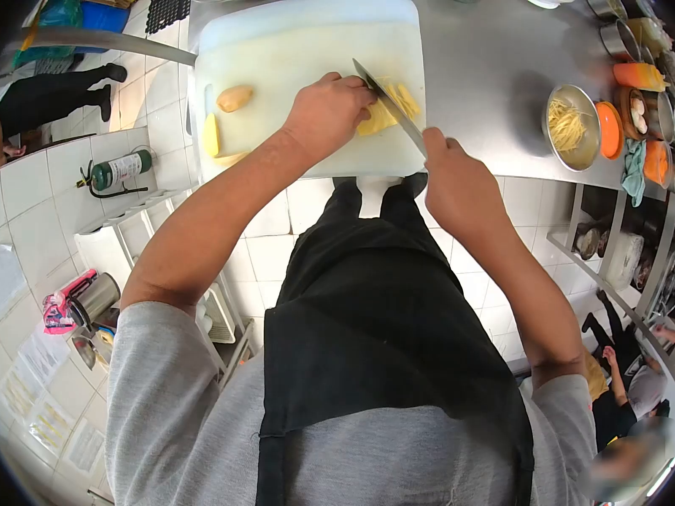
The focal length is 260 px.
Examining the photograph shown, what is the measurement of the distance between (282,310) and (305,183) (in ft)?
3.68

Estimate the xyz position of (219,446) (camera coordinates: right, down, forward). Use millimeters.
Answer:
(-83, 135, 129)

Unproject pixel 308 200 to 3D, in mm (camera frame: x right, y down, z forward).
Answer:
(-146, -267, 1293)

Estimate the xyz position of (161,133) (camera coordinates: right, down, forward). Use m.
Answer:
(-1.105, -0.734, 1.217)

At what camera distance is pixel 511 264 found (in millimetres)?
229

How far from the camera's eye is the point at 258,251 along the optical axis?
4.863 feet

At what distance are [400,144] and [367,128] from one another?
0.06 metres

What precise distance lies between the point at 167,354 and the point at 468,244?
306 millimetres

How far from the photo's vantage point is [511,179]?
3.752 feet

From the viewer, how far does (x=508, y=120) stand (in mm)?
369

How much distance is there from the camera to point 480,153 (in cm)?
38.4

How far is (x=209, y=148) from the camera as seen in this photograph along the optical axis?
37.8cm

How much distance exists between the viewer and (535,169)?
0.39 metres

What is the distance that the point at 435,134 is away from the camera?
264mm

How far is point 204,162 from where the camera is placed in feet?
1.31
